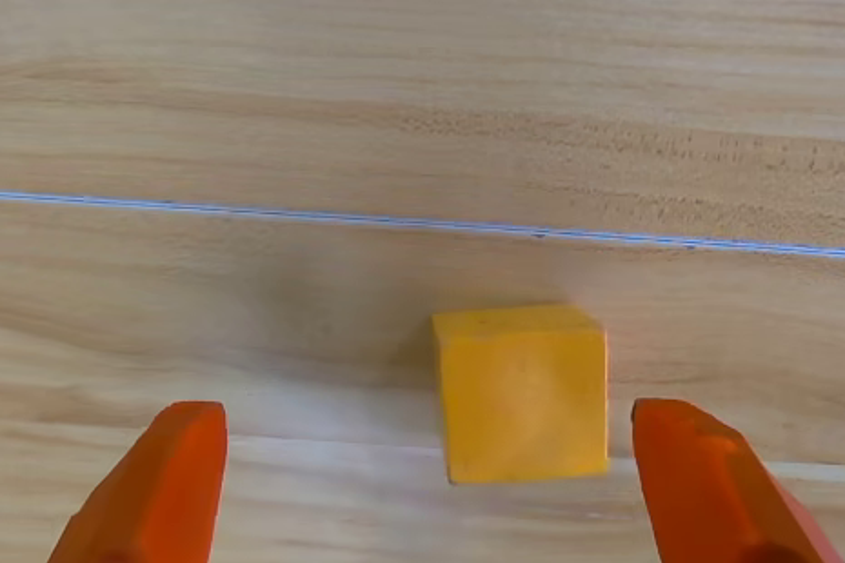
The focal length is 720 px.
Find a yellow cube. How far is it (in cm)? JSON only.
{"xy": [522, 369], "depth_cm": 17.1}
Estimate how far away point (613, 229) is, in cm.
20.0
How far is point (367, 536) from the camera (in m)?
0.23
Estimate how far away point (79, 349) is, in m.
0.21
